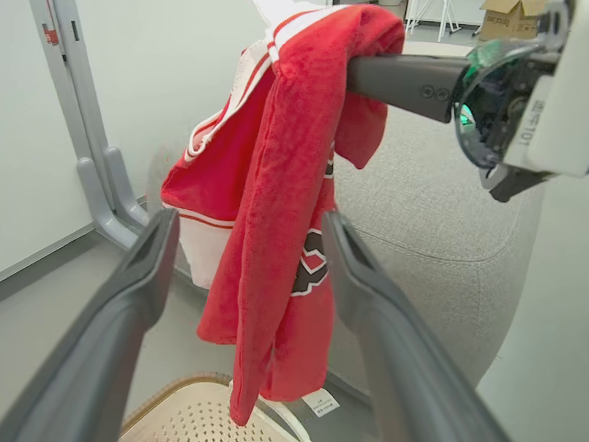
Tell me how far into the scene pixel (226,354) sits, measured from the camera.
approx. 66.0 cm
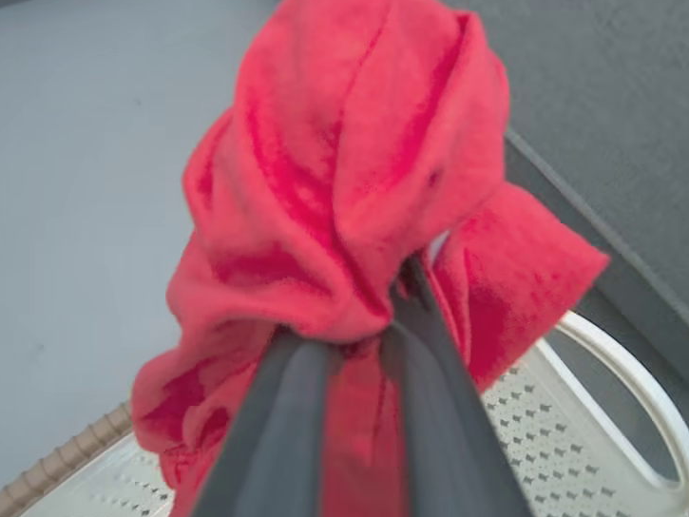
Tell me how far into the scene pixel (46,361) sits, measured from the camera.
approx. 35.8 cm
